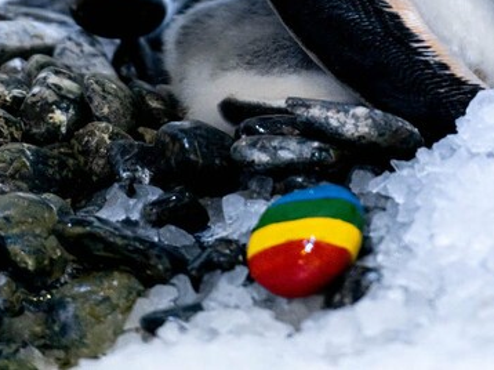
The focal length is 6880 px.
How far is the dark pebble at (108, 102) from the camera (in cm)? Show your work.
Edges: (85, 74), (129, 131)
Physical span ≈ 3.2 cm
Span in the image = √((129 − 85)² + (131 − 74)²) = 72 px
Depth = focal length × physical span ÷ span in the image = 6880 × 3.2 ÷ 72 = 305.8 cm
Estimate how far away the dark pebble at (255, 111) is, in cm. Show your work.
Edges: (218, 104), (285, 115)
Physical span ≈ 3.0 cm
Span in the image = √((285 − 218)² + (115 − 104)²) = 68 px
Depth = focal length × physical span ÷ span in the image = 6880 × 3.0 ÷ 68 = 303.5 cm
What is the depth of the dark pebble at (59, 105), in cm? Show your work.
Edges: (51, 68), (51, 143)
Physical span ≈ 3.3 cm
Span in the image = 143 − 68 = 75 px
Depth = focal length × physical span ÷ span in the image = 6880 × 3.3 ÷ 75 = 302.7 cm
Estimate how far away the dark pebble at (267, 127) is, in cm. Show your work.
Edges: (234, 134), (299, 132)
Physical span ≈ 2.8 cm
Span in the image = √((299 − 234)² + (134 − 132)²) = 65 px
Depth = focal length × physical span ÷ span in the image = 6880 × 2.8 ÷ 65 = 296.4 cm
